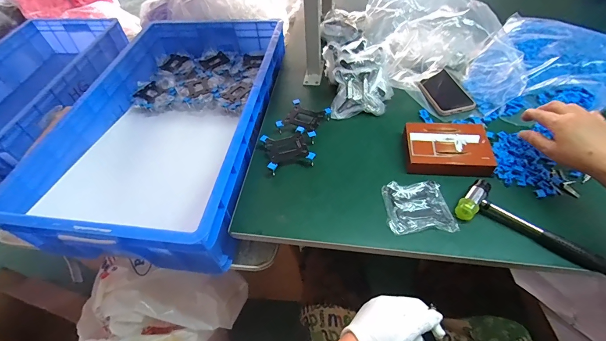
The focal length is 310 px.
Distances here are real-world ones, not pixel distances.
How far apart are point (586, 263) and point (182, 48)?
1.01 meters

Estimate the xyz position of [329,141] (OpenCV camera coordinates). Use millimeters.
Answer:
(54, -57, 625)

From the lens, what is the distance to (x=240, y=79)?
80.6 cm

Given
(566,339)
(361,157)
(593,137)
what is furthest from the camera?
(566,339)

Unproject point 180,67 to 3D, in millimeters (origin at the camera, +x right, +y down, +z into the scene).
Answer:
(-340, -285, 861)

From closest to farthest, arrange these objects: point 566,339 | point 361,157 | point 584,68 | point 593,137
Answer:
point 593,137 < point 361,157 < point 584,68 < point 566,339

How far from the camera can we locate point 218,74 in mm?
825

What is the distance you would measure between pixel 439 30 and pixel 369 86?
264 mm

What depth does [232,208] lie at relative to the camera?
0.54 meters

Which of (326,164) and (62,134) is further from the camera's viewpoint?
(62,134)

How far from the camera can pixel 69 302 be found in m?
1.01

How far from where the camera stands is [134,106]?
0.78 m

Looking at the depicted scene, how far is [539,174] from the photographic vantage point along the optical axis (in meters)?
0.53

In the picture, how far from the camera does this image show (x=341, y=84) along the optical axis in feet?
2.15

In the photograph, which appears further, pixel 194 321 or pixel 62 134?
pixel 194 321

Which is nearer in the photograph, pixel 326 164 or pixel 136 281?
pixel 326 164

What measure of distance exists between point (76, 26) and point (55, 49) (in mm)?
190

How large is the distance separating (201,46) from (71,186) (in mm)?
501

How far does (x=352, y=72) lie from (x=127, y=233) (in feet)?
1.67

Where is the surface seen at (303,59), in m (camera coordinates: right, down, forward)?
(0.001, -0.283, 0.795)

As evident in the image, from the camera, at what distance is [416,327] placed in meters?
0.38

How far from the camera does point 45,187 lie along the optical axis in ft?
1.98

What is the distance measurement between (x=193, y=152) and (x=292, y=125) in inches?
11.57
